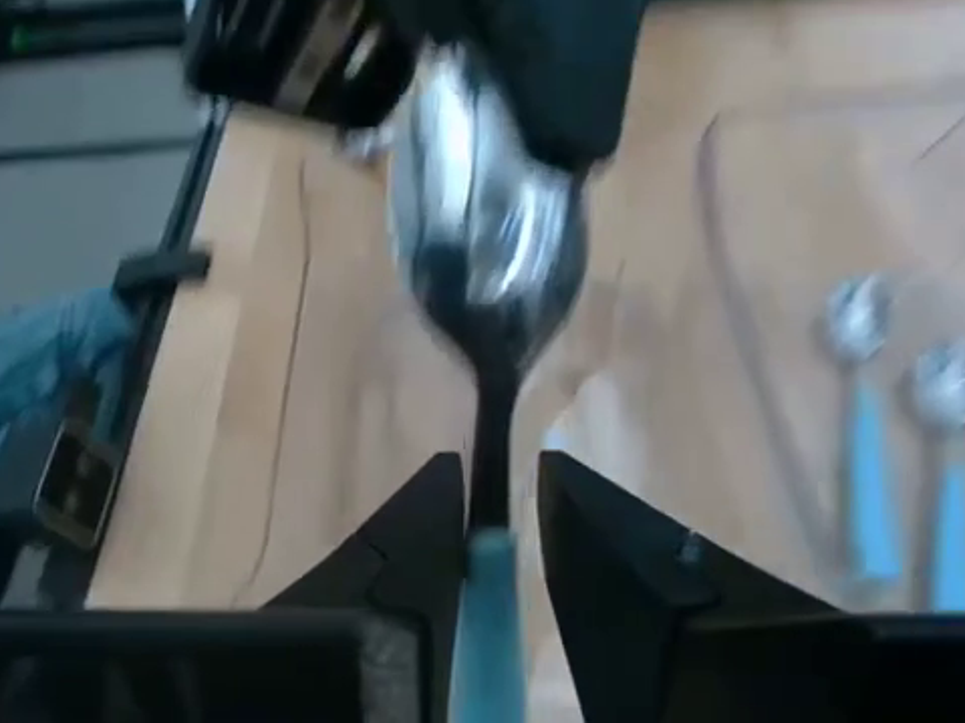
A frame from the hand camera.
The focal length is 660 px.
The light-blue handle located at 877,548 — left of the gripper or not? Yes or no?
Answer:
no
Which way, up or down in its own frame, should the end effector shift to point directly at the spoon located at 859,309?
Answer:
Go down.
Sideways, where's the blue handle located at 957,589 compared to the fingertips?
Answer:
Roughly 7.4 inches right.
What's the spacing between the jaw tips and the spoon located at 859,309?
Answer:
I'd put it at 11.5 inches.
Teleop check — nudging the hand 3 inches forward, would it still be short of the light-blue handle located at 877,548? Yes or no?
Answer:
yes
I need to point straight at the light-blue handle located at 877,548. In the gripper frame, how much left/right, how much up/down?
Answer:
It's 6.5 inches right and 4.1 inches down.
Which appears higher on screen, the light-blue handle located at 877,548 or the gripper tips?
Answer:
In the photo, the gripper tips appear higher than the light-blue handle located at 877,548.
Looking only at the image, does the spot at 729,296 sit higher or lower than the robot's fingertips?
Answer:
The spot at 729,296 is higher in the image.
